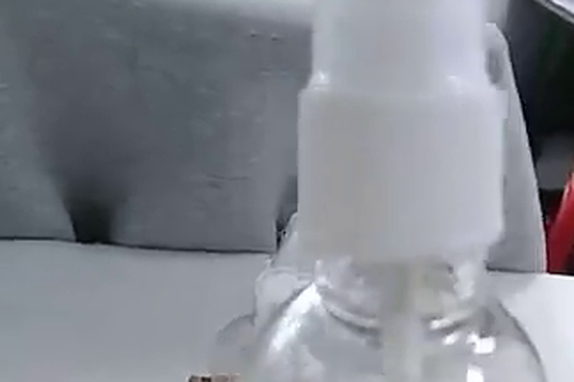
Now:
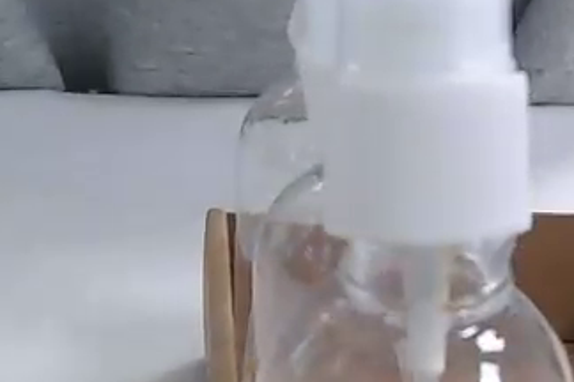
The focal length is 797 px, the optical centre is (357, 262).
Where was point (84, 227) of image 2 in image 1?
[92, 355]
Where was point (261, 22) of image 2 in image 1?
[230, 201]
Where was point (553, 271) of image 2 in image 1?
out of view
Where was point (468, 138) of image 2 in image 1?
moved
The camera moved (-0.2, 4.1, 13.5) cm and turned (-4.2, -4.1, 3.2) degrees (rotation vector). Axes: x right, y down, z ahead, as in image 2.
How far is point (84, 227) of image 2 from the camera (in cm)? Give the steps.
In image 1: (92, 355)
Lens distortion: small
Without the rotation = (92, 355) rotated by (4.2, 4.1, -3.2) degrees = (159, 308)
Parallax in y = 308 - 227 = 81 px
Pixels from centre = 308 - 262 = 46 px
Depth = (focal length * move down - pixels from centre * move ahead) / parallax = (797 * 4.1 - 46 * 13.5) / 81 = (3267.7 - 621) / 81 = 2646.7 / 81 = 32.7 cm
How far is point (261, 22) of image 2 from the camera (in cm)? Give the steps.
In image 1: (230, 201)
Lens distortion: small
Without the rotation = (230, 201) rotated by (4.2, 4.1, -3.2) degrees = (282, 148)
Parallax in y = 148 - 22 = 126 px
Pixels from centre = 148 - 262 = -114 px
Depth = (focal length * move down - pixels from centre * move ahead) / parallax = (797 * 4.1 - (-114) * 13.5) / 126 = (3267.7 - (-1539)) / 126 = 4806.7 / 126 = 38.1 cm
